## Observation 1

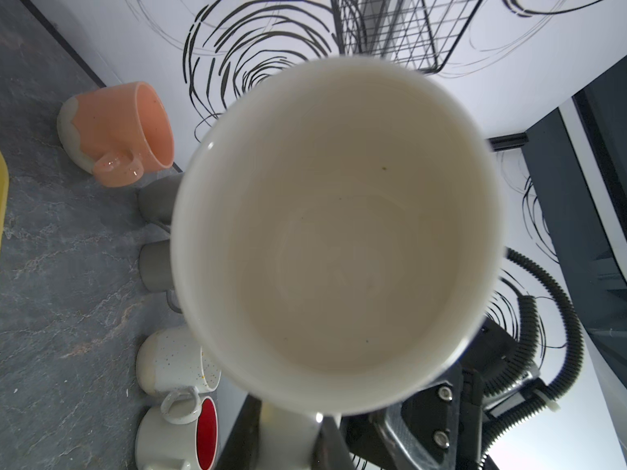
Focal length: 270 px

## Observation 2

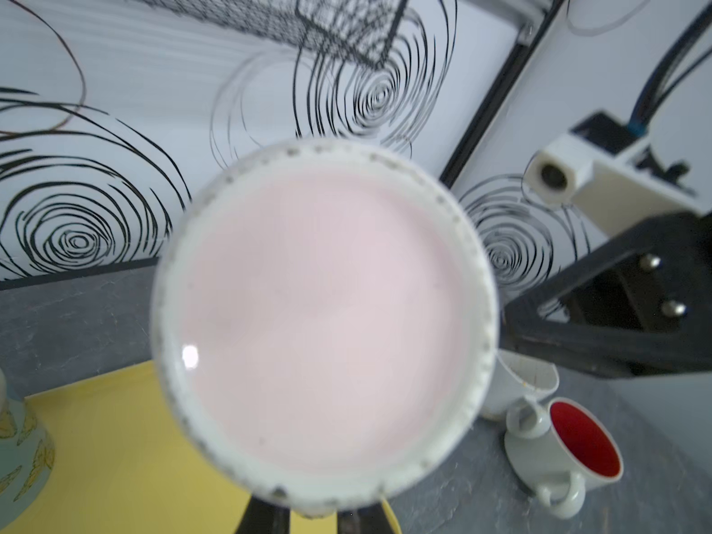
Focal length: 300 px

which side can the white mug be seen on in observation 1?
left
